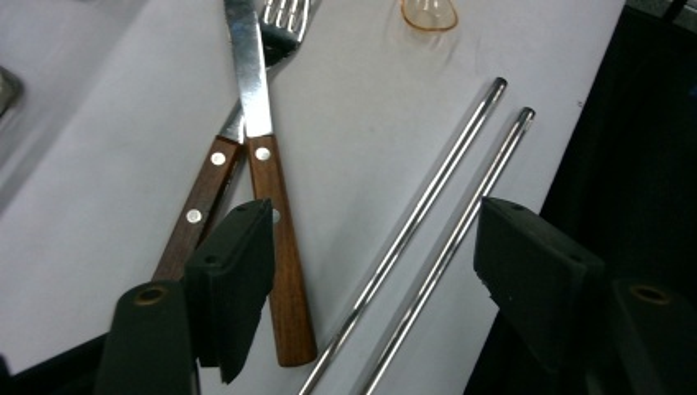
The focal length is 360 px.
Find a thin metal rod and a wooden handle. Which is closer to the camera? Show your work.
Thin metal rod: at (495, 92), depth ≈ 17.8 cm
Wooden handle: at (296, 346), depth ≈ 14.4 cm
Compare the depths: 14.4 < 17.8
Closer to the camera: wooden handle
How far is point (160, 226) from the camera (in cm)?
15.8
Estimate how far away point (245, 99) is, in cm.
16.4
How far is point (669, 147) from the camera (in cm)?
19.6
